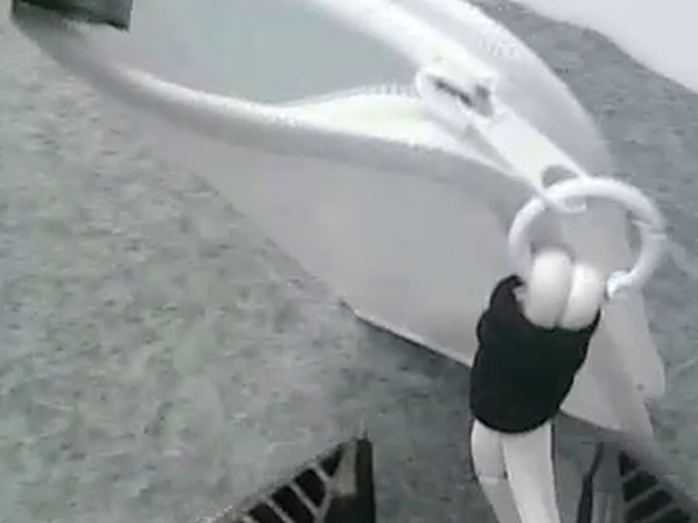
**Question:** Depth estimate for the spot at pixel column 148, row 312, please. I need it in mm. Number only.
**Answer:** 335

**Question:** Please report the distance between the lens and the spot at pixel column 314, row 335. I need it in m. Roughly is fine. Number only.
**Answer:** 0.33

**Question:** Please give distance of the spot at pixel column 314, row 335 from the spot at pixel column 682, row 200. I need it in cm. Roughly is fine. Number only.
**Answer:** 17

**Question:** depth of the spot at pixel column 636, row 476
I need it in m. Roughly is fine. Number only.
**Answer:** 0.11

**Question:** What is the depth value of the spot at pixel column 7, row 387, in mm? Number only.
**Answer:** 315

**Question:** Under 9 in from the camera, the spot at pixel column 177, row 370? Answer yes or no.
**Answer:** No.

